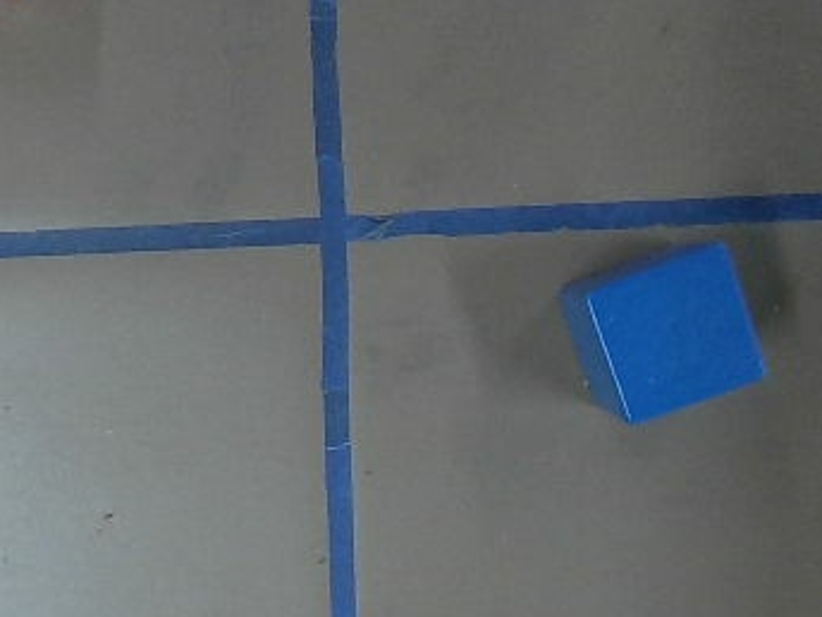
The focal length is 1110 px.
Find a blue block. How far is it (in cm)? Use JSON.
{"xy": [660, 326], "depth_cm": 37.4}
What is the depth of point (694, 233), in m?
0.416
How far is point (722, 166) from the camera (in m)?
0.412
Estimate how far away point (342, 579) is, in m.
0.447
